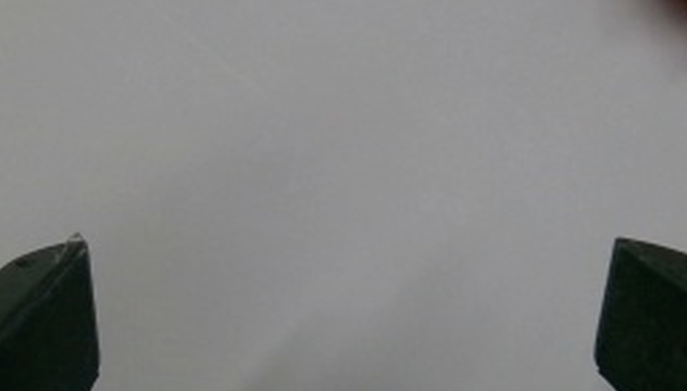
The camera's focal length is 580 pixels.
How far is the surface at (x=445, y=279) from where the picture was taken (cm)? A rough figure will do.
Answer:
About 15cm
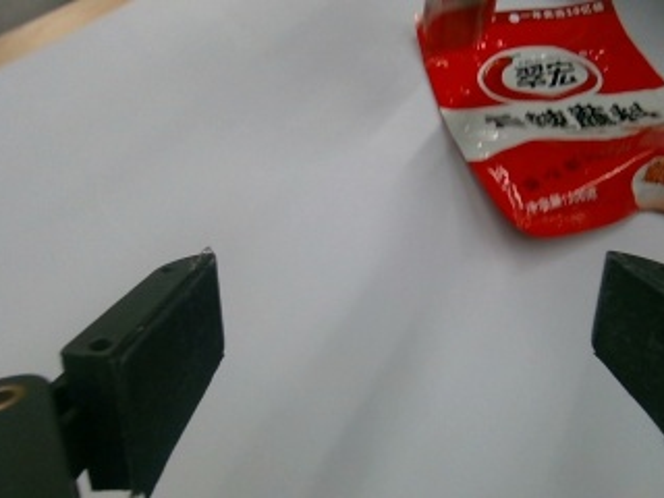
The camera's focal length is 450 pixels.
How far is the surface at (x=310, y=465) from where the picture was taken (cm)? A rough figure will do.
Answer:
About 17cm
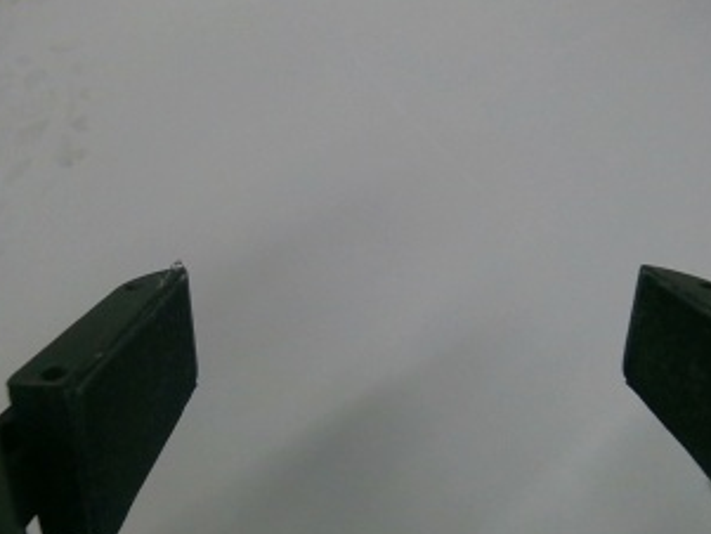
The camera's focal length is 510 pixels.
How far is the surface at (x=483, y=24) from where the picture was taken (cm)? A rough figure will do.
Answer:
About 26cm
